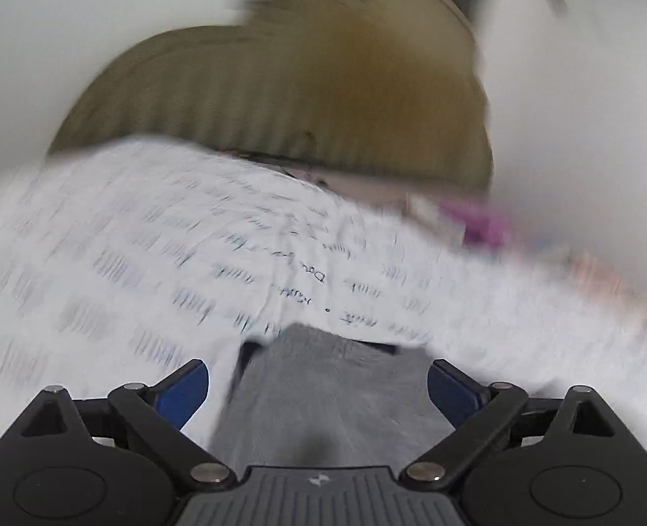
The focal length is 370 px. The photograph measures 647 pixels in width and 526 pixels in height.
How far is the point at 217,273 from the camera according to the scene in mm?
340

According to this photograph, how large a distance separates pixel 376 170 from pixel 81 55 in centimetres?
104.5

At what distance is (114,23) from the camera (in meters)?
0.589

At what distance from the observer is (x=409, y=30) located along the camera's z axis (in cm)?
105.9

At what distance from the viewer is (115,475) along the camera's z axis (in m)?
0.051

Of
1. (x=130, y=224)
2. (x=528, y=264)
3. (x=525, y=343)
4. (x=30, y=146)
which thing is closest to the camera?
(x=130, y=224)

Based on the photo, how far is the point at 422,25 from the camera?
1080mm

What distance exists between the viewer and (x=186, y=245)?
0.362m

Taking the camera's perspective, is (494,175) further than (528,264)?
Yes

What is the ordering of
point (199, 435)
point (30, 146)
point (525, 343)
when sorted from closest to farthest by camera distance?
point (199, 435) → point (525, 343) → point (30, 146)

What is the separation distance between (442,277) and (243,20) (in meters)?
0.756

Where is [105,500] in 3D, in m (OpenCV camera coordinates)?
(-0.036, 0.039, 0.044)

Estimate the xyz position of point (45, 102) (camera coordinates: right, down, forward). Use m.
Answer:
(-0.589, -0.352, 0.568)

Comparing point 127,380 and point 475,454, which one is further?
point 127,380

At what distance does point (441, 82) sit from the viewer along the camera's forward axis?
1295mm

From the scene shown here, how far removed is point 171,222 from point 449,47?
4.385 ft

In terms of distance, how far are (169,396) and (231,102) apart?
894 mm

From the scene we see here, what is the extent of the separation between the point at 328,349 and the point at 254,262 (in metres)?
0.140

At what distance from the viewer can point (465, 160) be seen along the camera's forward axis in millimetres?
1714

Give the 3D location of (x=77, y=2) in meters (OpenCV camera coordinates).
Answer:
(-0.510, -0.556, 0.500)

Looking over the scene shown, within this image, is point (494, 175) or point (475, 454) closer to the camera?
point (475, 454)

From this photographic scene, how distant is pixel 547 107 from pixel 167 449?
94.67 inches

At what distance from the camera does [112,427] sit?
0.261ft
